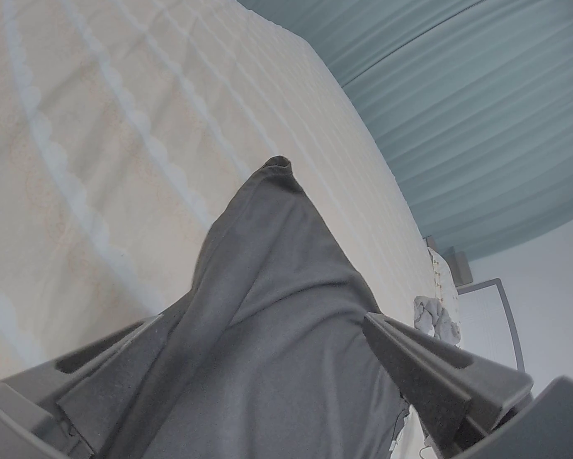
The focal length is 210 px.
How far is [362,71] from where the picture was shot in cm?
113.1

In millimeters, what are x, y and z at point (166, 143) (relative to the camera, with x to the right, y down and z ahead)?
(-101, -72, 156)

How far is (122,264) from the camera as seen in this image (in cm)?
11.1

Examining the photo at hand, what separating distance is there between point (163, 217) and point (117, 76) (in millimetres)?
141

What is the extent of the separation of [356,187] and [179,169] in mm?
421

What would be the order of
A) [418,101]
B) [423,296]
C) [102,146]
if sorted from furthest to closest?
[418,101]
[423,296]
[102,146]

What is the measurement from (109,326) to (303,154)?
327 millimetres

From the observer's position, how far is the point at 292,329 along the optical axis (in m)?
0.20

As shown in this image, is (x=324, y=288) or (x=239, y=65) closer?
(x=324, y=288)

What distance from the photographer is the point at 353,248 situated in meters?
0.36

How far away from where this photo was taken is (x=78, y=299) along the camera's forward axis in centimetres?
8.5

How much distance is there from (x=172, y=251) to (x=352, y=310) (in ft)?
0.81

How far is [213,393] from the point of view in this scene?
0.12 meters

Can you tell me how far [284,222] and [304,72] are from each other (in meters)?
0.59

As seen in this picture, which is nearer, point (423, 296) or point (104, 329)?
point (104, 329)

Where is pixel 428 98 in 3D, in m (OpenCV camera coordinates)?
(0.908, -0.788, 1.072)

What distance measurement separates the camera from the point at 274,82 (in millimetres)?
362

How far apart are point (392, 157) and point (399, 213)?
718 millimetres

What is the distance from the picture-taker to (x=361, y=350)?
29.0 centimetres

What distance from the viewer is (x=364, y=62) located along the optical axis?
3.586 feet

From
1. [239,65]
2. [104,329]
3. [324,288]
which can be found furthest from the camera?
[239,65]

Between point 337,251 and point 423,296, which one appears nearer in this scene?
point 337,251

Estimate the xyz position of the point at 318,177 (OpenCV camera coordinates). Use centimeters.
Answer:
(5.4, -8.5, 34.9)
